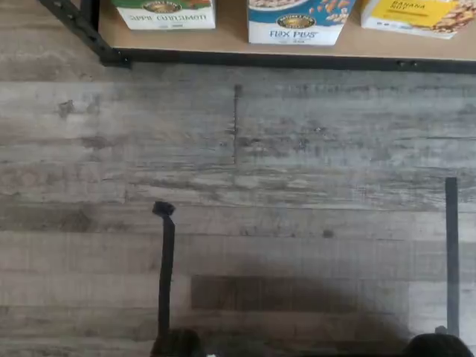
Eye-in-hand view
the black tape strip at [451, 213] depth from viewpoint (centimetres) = 72.7
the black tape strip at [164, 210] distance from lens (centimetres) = 73.9
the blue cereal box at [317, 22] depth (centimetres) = 57.7
